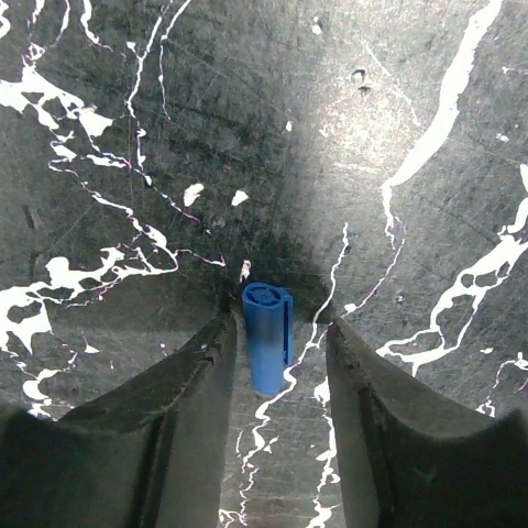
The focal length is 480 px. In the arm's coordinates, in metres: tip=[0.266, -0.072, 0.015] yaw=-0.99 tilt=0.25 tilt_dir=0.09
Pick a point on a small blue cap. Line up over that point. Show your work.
Small blue cap: pixel (267, 352)
Going straight down, the gripper lands at: (278, 325)
Error right in the picture ≈ -0.004 m
Error up in the picture ≈ -0.006 m
Picture right, in the arm's axes = (cos(yaw), sin(yaw)) = (cos(-0.99), sin(-0.99)) = (0.549, -0.836)
Picture up, in the arm's axes = (-sin(yaw), cos(yaw)) = (0.836, 0.549)
Move = error right × picture right + error up × picture up = -0.004 × (0.549, -0.836) + (-0.006) × (0.836, 0.549) = (-0.007, 0.000) m
Target = tip + move = (0.266, -0.072) + (-0.007, 0.000) = (0.259, -0.072) m
Length of the move = √((-0.007)² + 0.000²) = 0.007 m
Lined up before moving (within 0.02 m)? 0.007 < 0.02, so yes
